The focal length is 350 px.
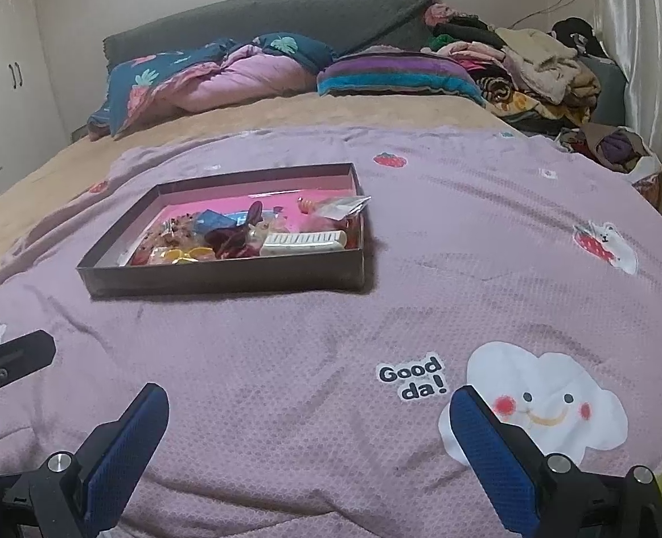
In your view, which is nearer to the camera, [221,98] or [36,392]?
[36,392]

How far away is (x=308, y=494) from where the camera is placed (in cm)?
16.8

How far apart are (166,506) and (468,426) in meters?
0.188

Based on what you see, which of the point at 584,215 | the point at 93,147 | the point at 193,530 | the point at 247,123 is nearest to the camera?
the point at 193,530

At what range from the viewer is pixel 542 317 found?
25.7 cm

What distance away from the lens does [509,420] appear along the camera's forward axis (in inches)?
7.49

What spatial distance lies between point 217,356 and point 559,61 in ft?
6.563

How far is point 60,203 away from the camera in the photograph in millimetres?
661

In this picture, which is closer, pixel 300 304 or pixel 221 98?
pixel 300 304

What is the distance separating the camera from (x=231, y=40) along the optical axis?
4.463 ft

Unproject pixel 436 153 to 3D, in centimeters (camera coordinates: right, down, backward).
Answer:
(18.8, -20.7, -58.0)

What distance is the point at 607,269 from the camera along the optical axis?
0.304m

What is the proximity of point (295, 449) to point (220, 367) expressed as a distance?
90 mm

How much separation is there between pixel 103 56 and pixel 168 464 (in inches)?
114.45

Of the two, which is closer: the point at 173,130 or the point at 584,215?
the point at 584,215

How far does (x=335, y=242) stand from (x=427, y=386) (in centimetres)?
14.2

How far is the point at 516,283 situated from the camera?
0.293 metres

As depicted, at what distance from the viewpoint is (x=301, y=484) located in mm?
172

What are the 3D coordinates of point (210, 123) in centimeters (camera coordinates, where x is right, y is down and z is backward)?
(-39.6, -49.6, -105.3)

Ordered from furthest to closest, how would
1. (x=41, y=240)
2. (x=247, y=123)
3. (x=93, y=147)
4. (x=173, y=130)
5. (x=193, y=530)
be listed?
(x=93, y=147) > (x=173, y=130) > (x=247, y=123) > (x=41, y=240) > (x=193, y=530)

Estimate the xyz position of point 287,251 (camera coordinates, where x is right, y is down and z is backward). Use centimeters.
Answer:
(-3.8, -1.6, -30.6)

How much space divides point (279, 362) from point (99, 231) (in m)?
0.394

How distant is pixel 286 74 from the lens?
1.272 m
